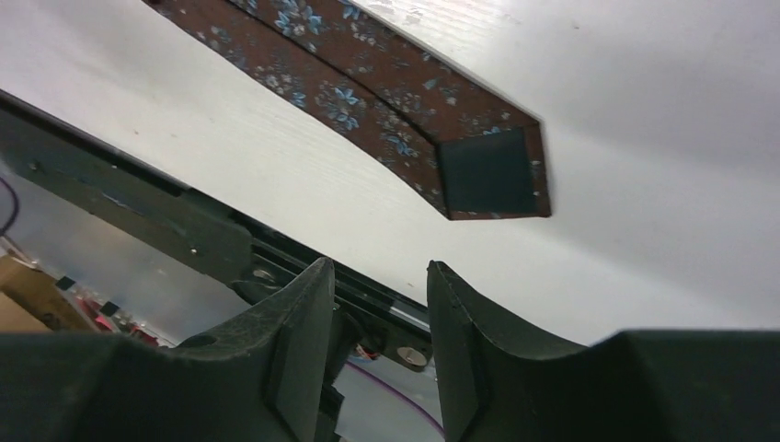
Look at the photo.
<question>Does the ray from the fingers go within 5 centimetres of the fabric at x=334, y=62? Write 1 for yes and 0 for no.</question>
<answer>1</answer>
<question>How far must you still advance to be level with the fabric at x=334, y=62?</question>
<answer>0.116 metres.</answer>
